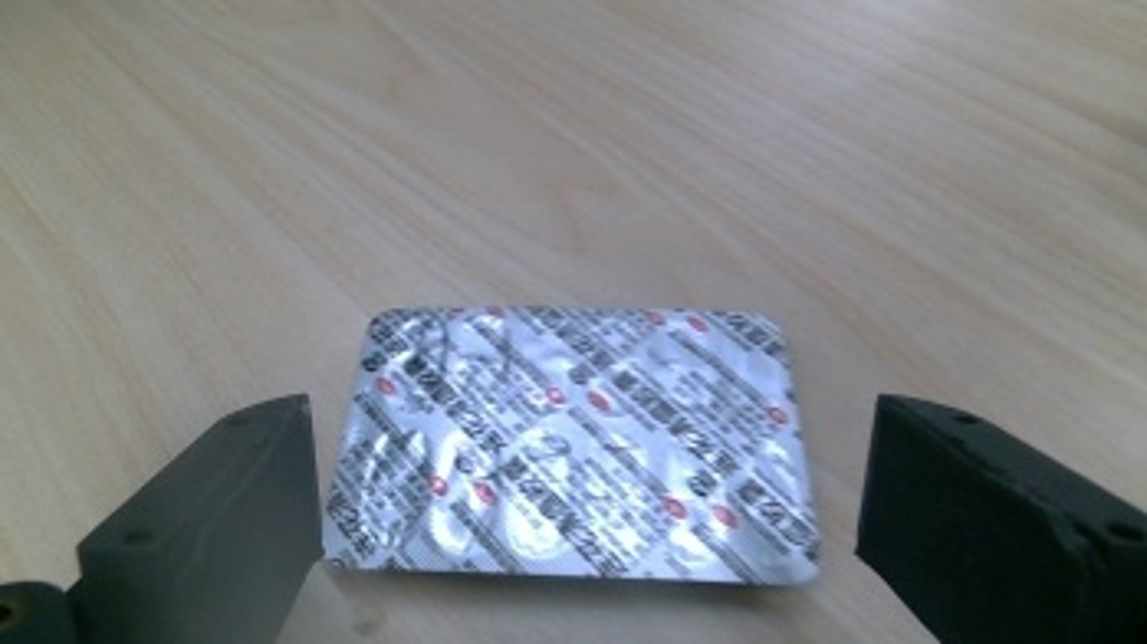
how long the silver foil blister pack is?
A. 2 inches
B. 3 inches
B. 3 inches

